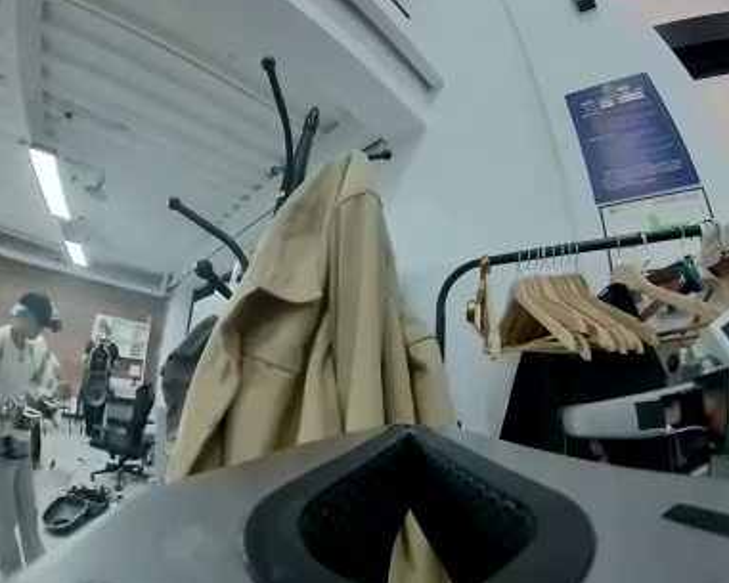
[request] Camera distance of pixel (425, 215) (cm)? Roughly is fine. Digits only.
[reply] 111
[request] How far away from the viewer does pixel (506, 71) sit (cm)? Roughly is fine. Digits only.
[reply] 97
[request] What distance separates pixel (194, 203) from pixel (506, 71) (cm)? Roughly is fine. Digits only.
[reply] 279
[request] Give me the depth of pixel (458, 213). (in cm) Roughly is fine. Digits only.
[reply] 100
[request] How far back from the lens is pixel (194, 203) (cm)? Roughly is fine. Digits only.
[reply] 260
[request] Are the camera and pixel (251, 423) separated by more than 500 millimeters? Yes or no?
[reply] no
